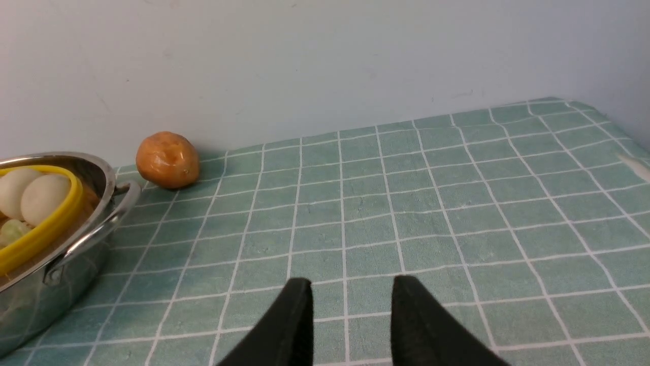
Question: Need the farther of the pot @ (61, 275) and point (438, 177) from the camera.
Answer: Point (438, 177).

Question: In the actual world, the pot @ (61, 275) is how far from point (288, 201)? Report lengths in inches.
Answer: 7.9 in.

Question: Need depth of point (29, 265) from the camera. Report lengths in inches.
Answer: 11.9 in.

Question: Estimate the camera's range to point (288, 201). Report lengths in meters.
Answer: 0.448 m.

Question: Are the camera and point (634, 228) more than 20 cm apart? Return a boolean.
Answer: True

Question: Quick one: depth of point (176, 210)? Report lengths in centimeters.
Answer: 47.1 cm.

